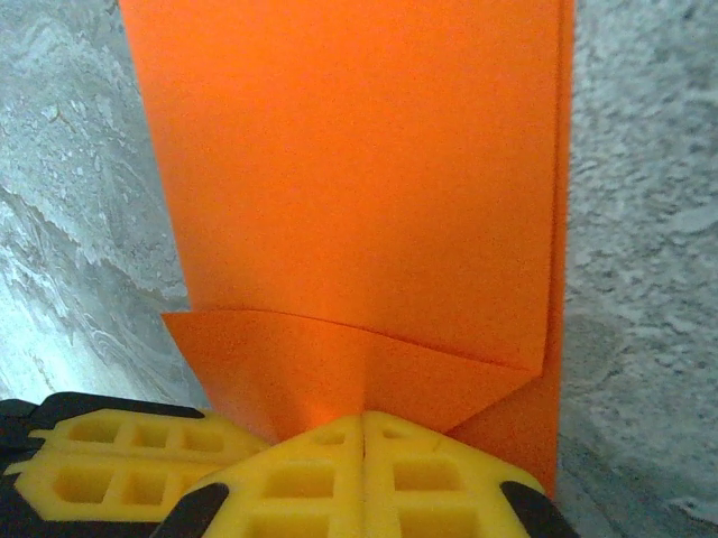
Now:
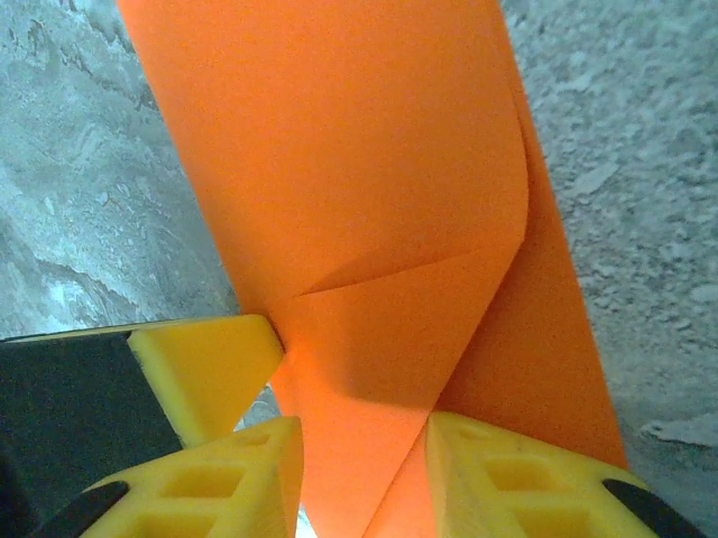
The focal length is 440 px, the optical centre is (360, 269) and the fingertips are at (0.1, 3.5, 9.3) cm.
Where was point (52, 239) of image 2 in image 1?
out of view
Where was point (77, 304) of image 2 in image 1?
[5, 228]
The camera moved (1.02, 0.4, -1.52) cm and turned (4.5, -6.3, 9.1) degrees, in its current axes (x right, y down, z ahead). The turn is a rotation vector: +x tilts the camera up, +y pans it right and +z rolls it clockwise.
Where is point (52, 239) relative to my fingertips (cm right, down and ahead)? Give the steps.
Same point in image 1: out of view, so can't triangulate
Depth by eye ≈ 25.6 cm
Right of the camera ≈ -18.2 cm
Down from the camera ≈ -1.8 cm
From the fingertips = (right, down, depth) - fingertips = (-18.2, -1.8, 25.6) - (0.1, 3.5, 9.3) = (-18.3, -5.3, 16.3) cm
Would closing now pinch that exact spot? no
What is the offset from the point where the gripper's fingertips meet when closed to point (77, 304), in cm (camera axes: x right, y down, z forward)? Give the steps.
Same point in image 1: (5, 228)
Lens distortion: small
Without the rotation = (5, 228) rotated by (-4.5, 6.3, -9.1) degrees = (79, 313)
Parallax in y = 313 - 304 = 9 px, too small to triangulate
Depth by eye ≈ 26.6 cm
Right of the camera ≈ -17.3 cm
Down from the camera ≈ 2.1 cm
From the fingertips = (right, down, depth) - fingertips = (-17.3, 2.1, 26.6) - (0.1, 3.5, 9.3) = (-17.4, -1.4, 17.3) cm
Would closing now pinch that exact spot? no
